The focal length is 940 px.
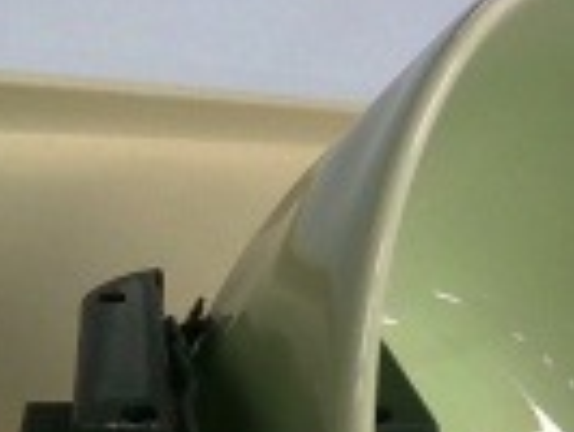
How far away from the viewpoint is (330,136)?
0.912ft

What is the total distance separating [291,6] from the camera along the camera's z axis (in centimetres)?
31.0

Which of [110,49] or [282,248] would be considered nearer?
[282,248]

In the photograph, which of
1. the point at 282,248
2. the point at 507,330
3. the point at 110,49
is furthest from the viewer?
the point at 110,49

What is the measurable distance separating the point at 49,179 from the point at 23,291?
0.03m

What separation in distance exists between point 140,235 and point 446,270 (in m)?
0.07

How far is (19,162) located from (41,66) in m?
0.03

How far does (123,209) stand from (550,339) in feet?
0.31

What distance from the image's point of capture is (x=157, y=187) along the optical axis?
225mm

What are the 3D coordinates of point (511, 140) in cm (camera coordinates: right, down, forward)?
(3.5, -1.2, 16.3)

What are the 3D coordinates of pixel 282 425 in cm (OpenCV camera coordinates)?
(0.0, 1.8, 7.9)

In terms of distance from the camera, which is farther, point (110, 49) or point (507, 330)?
point (110, 49)

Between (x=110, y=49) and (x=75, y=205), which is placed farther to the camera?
(x=110, y=49)

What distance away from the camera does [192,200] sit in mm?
231

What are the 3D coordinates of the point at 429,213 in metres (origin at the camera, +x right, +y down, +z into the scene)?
(0.024, 0.000, 0.175)

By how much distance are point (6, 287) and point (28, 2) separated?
0.08 metres

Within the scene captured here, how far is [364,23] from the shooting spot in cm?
33.6

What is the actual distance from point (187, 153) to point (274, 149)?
0.03 metres

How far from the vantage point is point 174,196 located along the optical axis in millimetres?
227

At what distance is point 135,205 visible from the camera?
21.7 cm

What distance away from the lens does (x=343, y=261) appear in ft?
0.26

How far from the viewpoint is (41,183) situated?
0.20 m

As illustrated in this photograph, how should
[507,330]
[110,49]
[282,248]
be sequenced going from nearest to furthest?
1. [282,248]
2. [507,330]
3. [110,49]
